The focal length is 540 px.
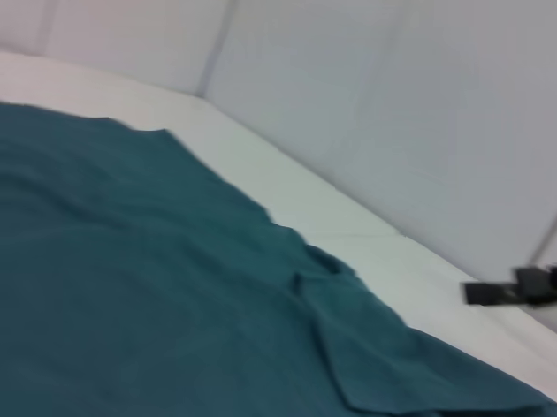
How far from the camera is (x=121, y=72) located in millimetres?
1061

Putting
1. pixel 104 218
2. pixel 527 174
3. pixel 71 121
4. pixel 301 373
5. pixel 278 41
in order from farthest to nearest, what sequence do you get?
pixel 278 41
pixel 527 174
pixel 71 121
pixel 104 218
pixel 301 373

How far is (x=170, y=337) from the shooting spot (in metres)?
0.372

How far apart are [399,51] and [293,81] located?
22.2 cm

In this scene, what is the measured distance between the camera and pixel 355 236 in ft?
2.583

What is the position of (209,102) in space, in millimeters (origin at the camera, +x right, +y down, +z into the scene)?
(-154, -238, 1210)

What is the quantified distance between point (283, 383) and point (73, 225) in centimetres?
21.9

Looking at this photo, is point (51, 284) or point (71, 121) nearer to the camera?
point (51, 284)

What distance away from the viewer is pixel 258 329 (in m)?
0.431

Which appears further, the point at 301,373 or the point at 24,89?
the point at 24,89

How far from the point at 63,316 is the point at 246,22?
3.064 feet

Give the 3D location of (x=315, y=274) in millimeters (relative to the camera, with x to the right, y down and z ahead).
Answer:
(39, 69, 566)

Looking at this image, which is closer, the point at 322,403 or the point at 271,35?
the point at 322,403

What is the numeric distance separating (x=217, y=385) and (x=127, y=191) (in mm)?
280

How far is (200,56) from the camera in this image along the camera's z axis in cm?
117.6

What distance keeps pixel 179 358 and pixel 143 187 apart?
27.9 centimetres

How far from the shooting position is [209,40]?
1.175 meters

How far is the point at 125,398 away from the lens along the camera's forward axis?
304 mm

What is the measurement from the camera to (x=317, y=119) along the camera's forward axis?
104.9 cm

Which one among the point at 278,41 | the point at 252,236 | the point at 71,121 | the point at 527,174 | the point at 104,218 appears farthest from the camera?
the point at 278,41

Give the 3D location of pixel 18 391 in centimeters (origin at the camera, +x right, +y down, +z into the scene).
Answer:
(-13.3, 9.4, 27.6)

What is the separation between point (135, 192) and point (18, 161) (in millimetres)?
115

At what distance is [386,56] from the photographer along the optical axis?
966mm
